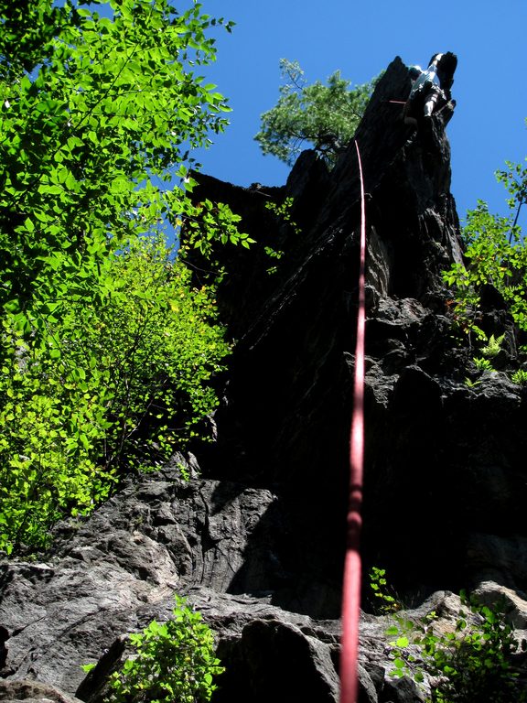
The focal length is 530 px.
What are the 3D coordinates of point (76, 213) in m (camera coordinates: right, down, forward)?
(-2.23, -1.64, 6.34)

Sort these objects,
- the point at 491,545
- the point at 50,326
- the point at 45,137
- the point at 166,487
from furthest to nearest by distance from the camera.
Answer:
1. the point at 166,487
2. the point at 491,545
3. the point at 50,326
4. the point at 45,137

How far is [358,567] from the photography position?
1868 millimetres

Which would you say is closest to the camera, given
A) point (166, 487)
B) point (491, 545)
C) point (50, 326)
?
point (50, 326)

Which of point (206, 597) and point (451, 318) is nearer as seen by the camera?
point (206, 597)

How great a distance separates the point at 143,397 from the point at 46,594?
23.3ft

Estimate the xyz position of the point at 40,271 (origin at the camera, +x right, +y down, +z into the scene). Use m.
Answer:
(-2.56, -0.92, 6.11)

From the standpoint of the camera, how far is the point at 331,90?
37875 millimetres

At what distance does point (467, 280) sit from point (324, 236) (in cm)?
802

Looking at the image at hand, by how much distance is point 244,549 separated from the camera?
14031mm

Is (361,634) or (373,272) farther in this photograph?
(373,272)

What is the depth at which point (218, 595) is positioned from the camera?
409 inches

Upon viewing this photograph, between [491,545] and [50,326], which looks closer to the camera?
[50,326]

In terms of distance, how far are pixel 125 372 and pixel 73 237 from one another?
31.6 ft

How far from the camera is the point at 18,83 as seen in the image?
6.93 meters

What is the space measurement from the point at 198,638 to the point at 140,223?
606 centimetres

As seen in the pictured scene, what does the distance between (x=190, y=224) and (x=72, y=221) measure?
240 centimetres

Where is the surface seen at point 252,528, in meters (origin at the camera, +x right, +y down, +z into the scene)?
(-0.29, 4.83, 14.51)

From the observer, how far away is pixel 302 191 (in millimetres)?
27562

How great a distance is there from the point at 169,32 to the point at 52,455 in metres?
7.94

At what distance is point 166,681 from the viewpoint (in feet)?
20.1

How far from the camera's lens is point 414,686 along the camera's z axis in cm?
681

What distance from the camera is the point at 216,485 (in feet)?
52.1
